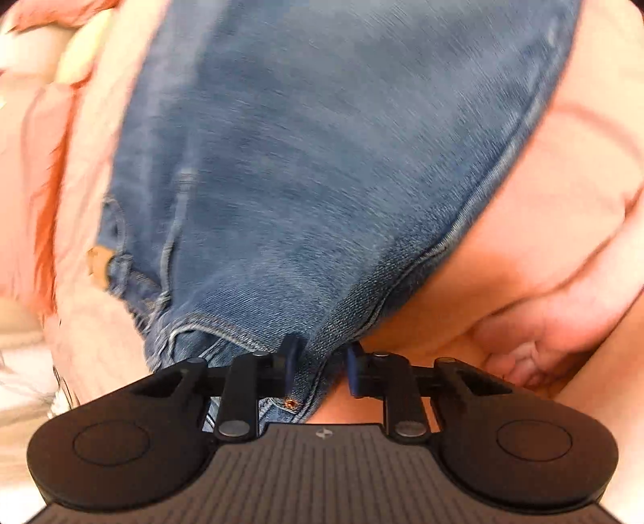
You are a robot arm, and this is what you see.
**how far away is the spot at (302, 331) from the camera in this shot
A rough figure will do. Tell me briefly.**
Looks like 16 cm.

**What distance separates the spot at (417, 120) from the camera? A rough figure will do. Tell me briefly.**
The spot at (417, 120) sits about 14 cm away.

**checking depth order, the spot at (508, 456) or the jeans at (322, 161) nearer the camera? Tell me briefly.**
The spot at (508, 456), I think.

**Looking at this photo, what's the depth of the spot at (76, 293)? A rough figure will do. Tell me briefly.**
45 cm from the camera.

